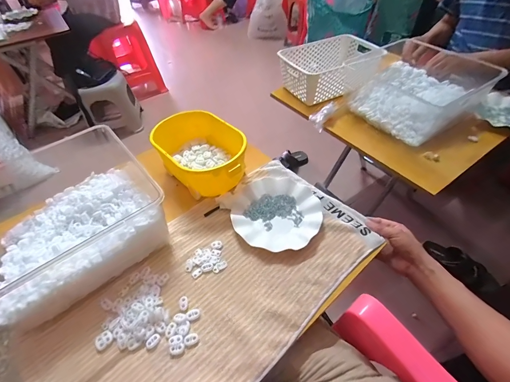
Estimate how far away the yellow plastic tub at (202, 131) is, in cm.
64.2
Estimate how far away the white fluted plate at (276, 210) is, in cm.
56.4
